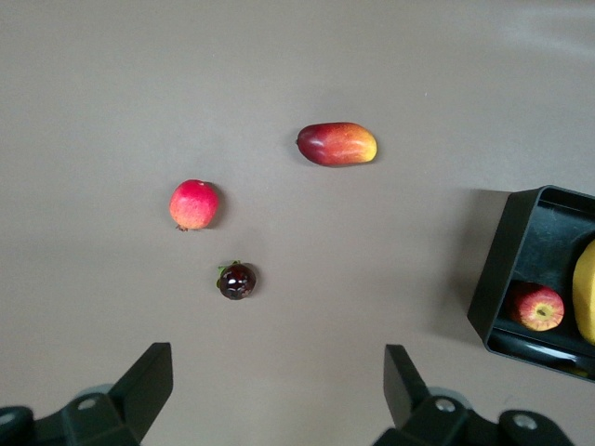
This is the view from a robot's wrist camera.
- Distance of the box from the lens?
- 54.1 cm
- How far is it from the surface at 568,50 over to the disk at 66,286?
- disk not visible
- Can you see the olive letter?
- no
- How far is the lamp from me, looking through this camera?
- lamp not visible
